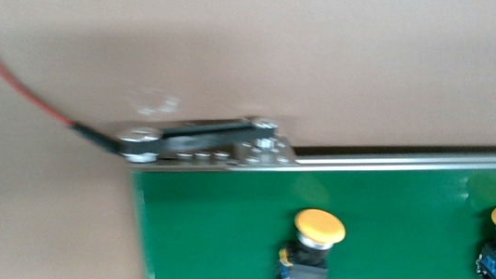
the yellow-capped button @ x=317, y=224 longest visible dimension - 4.2 cm
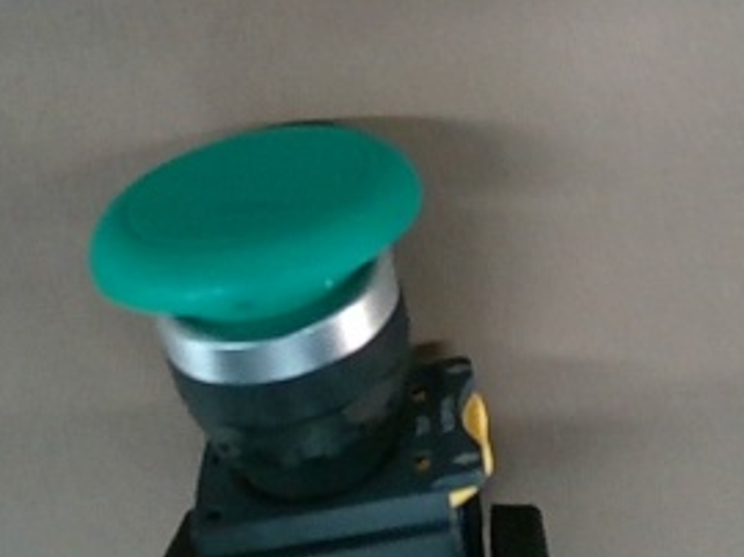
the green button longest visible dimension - 3.8 cm
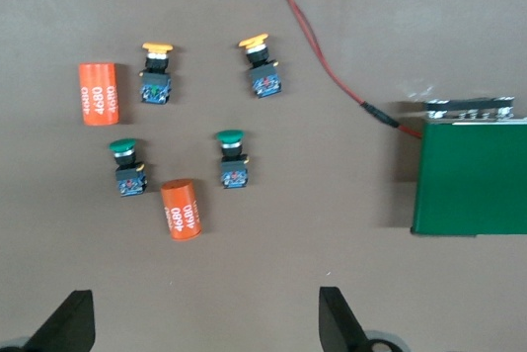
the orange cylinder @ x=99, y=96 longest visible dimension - 7.9 cm
